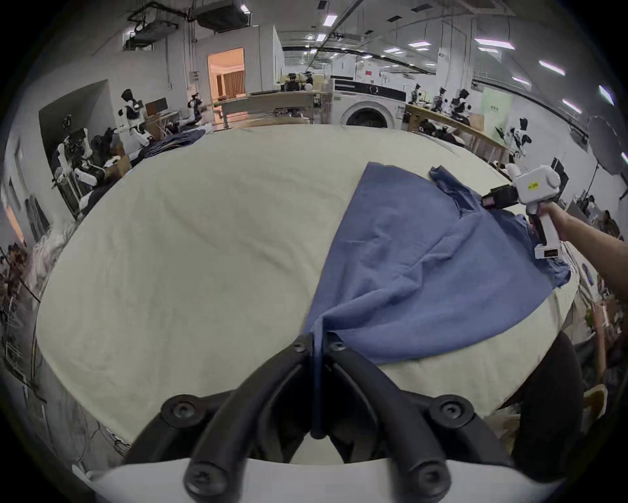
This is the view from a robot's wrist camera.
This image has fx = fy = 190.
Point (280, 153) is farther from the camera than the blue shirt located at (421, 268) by 25.9 cm.
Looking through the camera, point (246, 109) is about 111.1 cm away.
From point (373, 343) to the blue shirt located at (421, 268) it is 10.9 cm.
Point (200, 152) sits 50.1 cm from the camera.
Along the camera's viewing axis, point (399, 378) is 13.1 cm out.
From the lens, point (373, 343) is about 14.4 cm away.
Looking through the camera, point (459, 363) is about 13.3 cm away.
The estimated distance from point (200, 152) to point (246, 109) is 98.7 cm.
